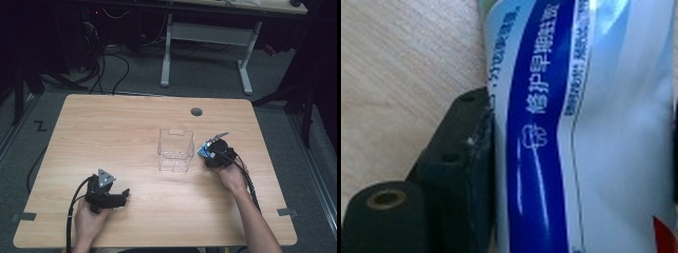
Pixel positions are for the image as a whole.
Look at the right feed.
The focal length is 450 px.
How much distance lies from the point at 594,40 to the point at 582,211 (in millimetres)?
32

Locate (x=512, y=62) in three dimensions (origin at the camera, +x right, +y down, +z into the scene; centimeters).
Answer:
(0.1, -1.1, 7.8)

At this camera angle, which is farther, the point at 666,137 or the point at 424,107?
the point at 424,107

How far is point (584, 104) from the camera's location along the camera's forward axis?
0.275 ft

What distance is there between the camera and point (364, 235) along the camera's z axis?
0.213 feet

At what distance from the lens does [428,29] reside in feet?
0.391

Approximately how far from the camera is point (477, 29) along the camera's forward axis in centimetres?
12.0

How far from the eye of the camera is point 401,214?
0.227 ft

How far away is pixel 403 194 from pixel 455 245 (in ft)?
0.039

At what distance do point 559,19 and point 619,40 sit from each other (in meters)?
0.012

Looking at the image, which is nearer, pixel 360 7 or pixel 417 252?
pixel 417 252

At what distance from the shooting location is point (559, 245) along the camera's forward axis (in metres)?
0.080

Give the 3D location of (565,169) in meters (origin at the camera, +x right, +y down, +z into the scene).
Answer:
(0.011, 0.008, 0.082)

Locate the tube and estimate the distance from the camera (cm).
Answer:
[590,132], 8.4 cm

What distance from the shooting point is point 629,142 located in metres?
0.088

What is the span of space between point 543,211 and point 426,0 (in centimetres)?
6.9

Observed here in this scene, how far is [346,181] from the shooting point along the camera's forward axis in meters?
0.112
